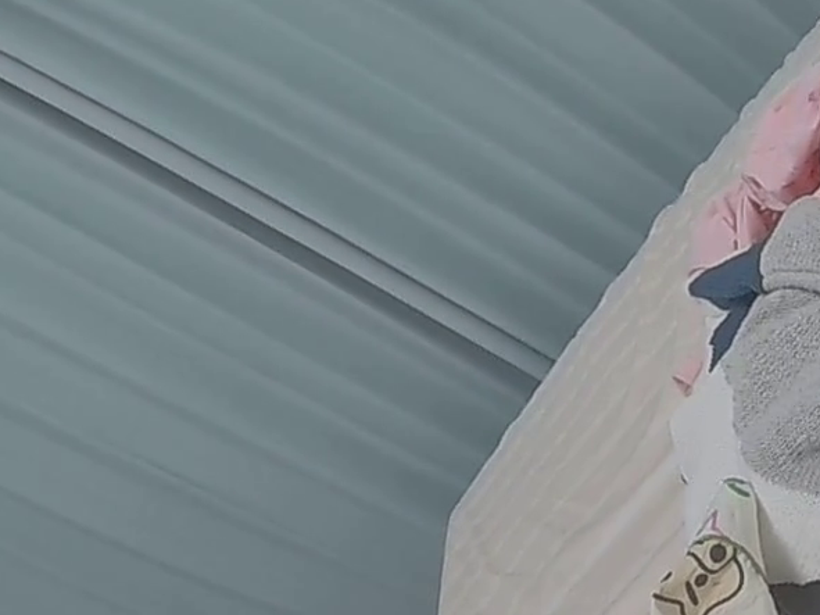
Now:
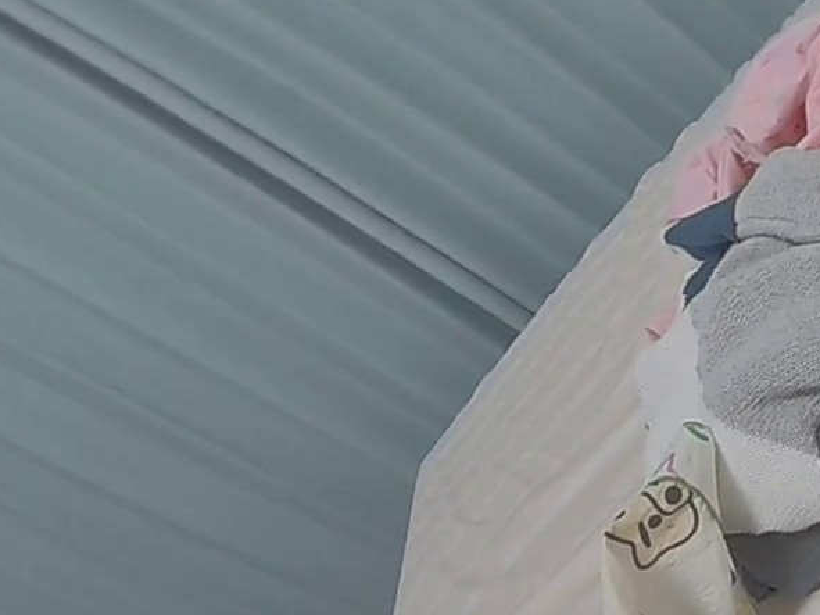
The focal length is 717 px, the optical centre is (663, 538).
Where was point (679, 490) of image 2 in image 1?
[723, 548]
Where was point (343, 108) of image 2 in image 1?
[355, 168]
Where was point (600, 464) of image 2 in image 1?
[634, 512]
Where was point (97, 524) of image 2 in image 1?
[130, 585]
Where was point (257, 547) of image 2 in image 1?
[289, 602]
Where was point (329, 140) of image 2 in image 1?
[343, 200]
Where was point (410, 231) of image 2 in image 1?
[427, 284]
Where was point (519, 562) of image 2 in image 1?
[558, 613]
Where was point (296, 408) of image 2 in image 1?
[322, 464]
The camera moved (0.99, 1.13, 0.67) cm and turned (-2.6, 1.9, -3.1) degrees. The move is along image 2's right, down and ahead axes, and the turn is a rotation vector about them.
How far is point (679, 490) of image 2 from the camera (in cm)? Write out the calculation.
Match in image 1: (723, 548)
Lens distortion: small
Corrected for the turn = (723, 548) rotated by (2.6, -1.9, 3.1) degrees = (699, 518)
Shift in y = 518 - 490 = 28 px
Pixels from centre = 518 - 538 = -20 px
Depth = (focal length * move down - pixels from centre * move ahead) / shift = (717 * 1.13 - (-20) * 0.67) / 28 = (810.21 - (-13.4)) / 28 = 823.61 / 28 = 29.4 cm
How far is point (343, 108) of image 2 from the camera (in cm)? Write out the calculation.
Match in image 1: (355, 168)
Lens distortion: too large to triangulate
Estimated depth ≈ 105.8 cm
